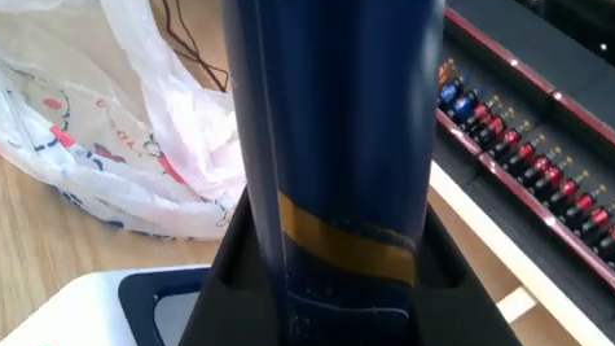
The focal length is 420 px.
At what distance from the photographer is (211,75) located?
2.356 feet

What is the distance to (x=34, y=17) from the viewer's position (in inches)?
15.19

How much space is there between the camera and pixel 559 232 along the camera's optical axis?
5.911 ft

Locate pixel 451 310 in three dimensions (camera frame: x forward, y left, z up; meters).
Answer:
(0.074, -0.025, -0.024)

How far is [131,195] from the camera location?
0.803 feet

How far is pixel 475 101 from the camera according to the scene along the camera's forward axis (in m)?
2.16

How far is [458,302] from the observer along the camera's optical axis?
76 millimetres

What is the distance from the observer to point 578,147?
6.310 ft

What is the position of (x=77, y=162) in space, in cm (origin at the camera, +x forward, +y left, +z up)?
(22.2, 12.4, 0.6)

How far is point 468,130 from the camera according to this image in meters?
2.11

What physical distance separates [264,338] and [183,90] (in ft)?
1.42

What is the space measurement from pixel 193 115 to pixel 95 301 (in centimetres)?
32.2

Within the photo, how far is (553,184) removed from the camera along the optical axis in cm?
189.5

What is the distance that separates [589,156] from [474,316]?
86.41 inches

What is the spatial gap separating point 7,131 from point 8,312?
94 millimetres

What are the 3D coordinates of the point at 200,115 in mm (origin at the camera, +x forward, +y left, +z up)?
(451, 116, 61)
